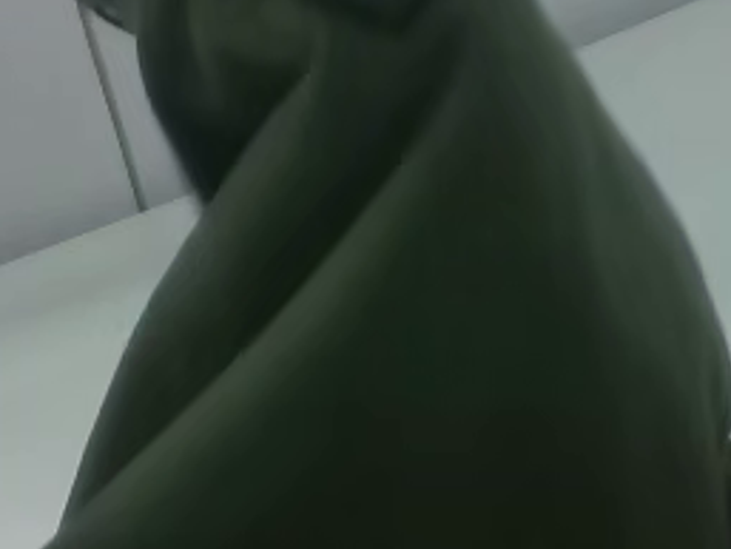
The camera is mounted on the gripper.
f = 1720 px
Of the spot at pixel x=27, y=482 and the spot at pixel x=63, y=29, the one nearer the lens is the spot at pixel x=27, y=482.
Between the spot at pixel x=186, y=197 and the spot at pixel x=698, y=106, the distance is 9 inches.
Depth-wise, the spot at pixel x=186, y=197 exceeds the spot at pixel x=66, y=362 by 7 inches.
The 3D distance between the spot at pixel x=706, y=49 and the spot at pixel x=715, y=109 comes to 4 inches.
Relative to the camera, the spot at pixel x=715, y=109 sits at a depth of 28 inches.
The distance from the camera to the spot at pixel x=698, y=106 comes out to 28 inches.
The distance from the camera to the spot at pixel x=706, y=49 comes out to 32 inches.
